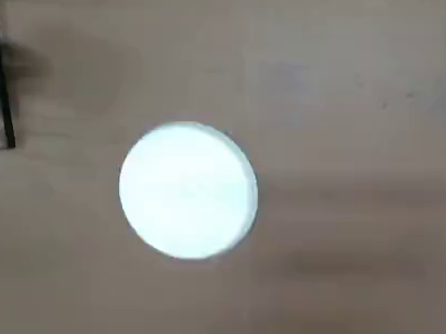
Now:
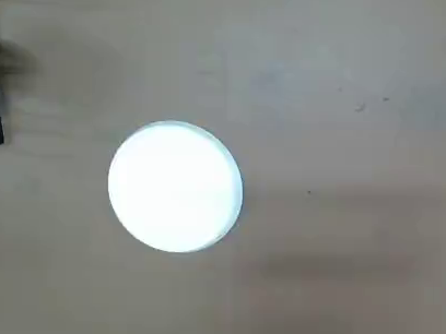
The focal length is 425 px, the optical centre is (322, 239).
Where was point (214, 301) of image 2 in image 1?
[229, 309]
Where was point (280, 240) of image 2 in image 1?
[297, 246]
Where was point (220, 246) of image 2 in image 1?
[236, 250]
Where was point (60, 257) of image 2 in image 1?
[73, 262]
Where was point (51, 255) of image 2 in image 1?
[64, 261]
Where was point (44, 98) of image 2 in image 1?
[54, 100]
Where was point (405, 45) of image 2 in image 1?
[431, 36]
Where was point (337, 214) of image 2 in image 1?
[357, 218]
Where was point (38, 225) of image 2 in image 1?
[51, 230]
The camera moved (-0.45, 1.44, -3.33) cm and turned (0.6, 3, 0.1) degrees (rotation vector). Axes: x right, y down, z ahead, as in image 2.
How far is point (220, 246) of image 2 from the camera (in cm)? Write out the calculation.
In image 1: (236, 250)
Lens distortion: small
Without the rotation = (236, 250) rotated by (-0.6, -3, -0.1) degrees = (213, 255)
Shift in y = 255 - 246 = 9 px, too small to triangulate
Depth by eye: about 61.4 cm
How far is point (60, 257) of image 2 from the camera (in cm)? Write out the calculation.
In image 1: (73, 262)
Lens distortion: small
Without the rotation = (73, 262) rotated by (-0.6, -3, -0.1) degrees = (42, 268)
Shift in x = 42 - 60 = -18 px
Pixels from centre = 42 - 322 = -280 px
Depth = (focal length * move right - pixels from centre * move ahead) / shift = (425 * (-0.45) - (-280) * (-3.33)) / (-18) = (-191.25 - 932.4) / (-18) = -1123.65 / (-18) = 62.4 cm
